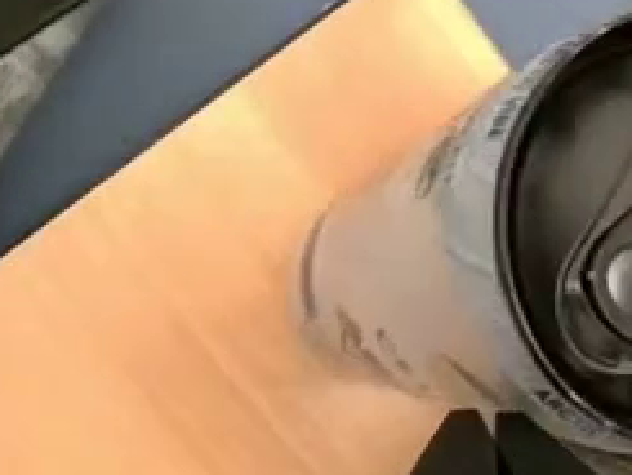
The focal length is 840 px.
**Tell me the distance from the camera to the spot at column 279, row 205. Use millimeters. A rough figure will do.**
Estimated at 244 mm.

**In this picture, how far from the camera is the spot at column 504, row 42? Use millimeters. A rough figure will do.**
I'd estimate 308 mm.

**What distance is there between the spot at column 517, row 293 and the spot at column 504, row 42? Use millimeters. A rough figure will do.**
Close to 233 mm.

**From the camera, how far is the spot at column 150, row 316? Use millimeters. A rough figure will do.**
I'd say 233 mm.

